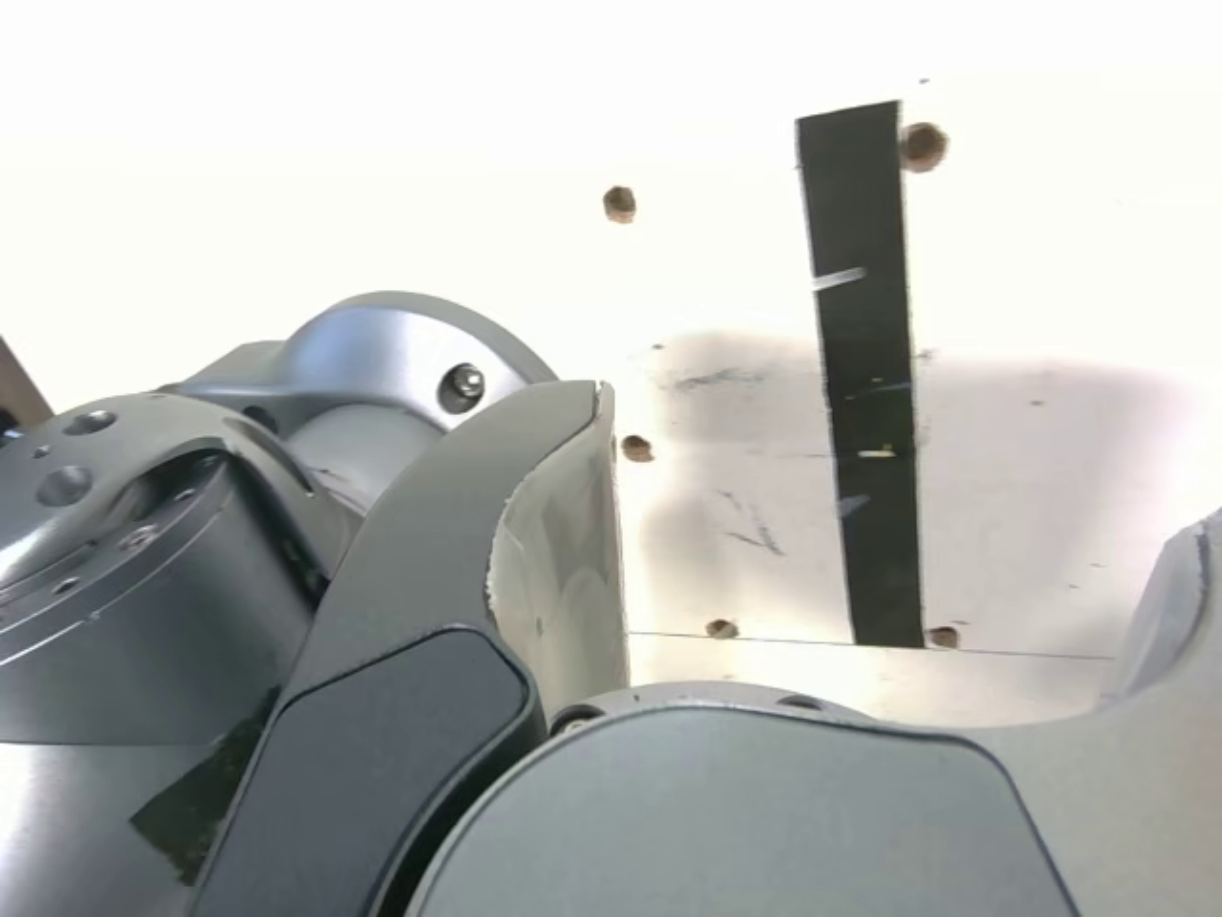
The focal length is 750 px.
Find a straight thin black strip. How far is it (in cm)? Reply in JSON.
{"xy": [846, 148], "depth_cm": 15.3}
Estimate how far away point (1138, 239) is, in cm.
14.7
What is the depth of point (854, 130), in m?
0.151
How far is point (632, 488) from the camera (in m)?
0.219
